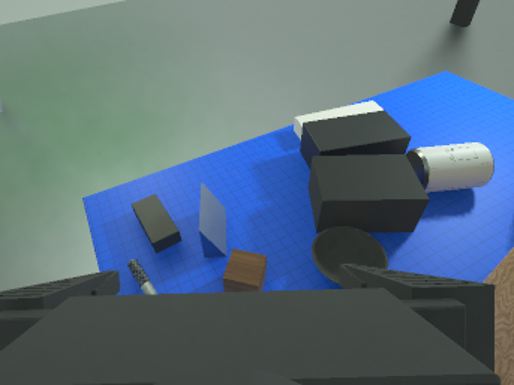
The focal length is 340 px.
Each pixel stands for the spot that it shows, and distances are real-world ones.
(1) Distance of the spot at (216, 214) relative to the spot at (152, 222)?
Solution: 10 centimeters
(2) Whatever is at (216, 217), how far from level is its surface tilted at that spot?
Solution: 63 degrees
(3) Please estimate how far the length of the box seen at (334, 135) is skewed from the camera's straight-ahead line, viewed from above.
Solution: 77 degrees
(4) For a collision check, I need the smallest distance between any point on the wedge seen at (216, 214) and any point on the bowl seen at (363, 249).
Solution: 12 centimeters
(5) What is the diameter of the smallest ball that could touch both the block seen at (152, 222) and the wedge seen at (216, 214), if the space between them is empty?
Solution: 4 centimeters
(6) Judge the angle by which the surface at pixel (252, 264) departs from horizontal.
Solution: 0 degrees
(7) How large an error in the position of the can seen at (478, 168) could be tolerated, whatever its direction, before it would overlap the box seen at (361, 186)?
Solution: 2 centimeters
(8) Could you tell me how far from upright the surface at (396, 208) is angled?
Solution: 0 degrees
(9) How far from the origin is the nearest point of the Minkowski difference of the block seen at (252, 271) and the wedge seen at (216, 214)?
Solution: 2 centimeters
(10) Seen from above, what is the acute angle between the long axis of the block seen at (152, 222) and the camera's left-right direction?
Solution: 56 degrees
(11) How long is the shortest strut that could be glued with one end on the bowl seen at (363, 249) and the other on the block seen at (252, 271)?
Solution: 6 centimeters
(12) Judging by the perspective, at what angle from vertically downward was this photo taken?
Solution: 45 degrees
